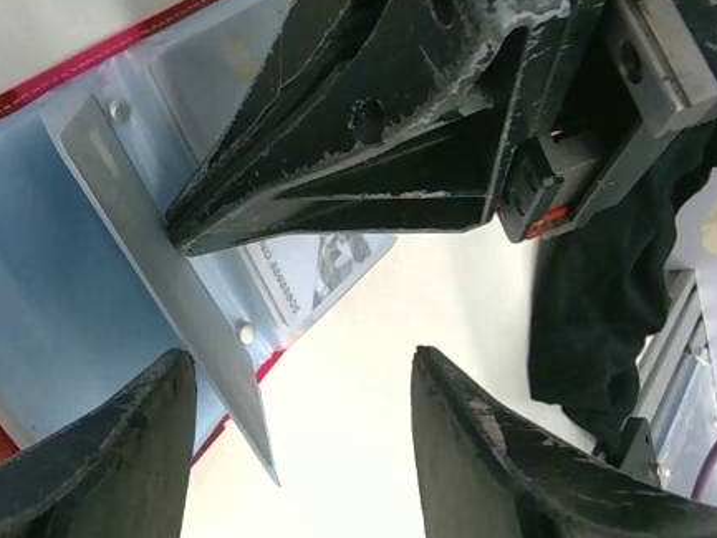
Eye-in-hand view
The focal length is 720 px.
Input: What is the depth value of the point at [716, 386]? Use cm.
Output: 66.7 cm.
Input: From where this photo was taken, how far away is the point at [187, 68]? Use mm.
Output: The point at [187, 68] sits about 191 mm away.
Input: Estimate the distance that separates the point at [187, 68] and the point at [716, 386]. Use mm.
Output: approx 624 mm
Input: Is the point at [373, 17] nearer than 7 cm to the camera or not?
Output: no
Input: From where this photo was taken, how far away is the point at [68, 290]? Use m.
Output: I'd say 0.160 m.
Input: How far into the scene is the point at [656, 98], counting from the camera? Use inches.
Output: It's roughly 3.9 in from the lens.
